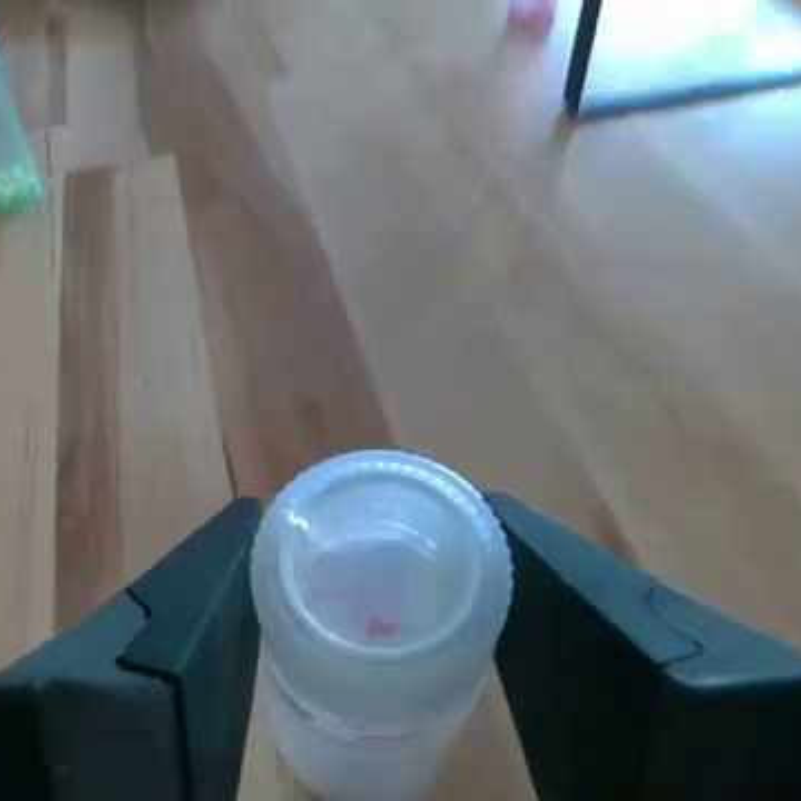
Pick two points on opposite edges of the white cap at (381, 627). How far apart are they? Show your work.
Real size ≈ 3.3 cm
Opposite edges: (381, 452), (381, 724)
Size in the image = 724 − 452 = 272 px
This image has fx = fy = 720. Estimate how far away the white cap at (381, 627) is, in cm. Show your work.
Distance = focal length × real size / size in the image = 720 × 3.3 / 272 = 8.7 cm
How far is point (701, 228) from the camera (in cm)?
23.6
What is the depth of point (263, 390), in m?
0.20
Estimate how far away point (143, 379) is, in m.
0.21
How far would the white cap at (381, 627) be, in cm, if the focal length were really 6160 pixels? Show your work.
Distance = focal length × real size / size in the image = 6160 × 3.3 / 272 = 74.7 cm
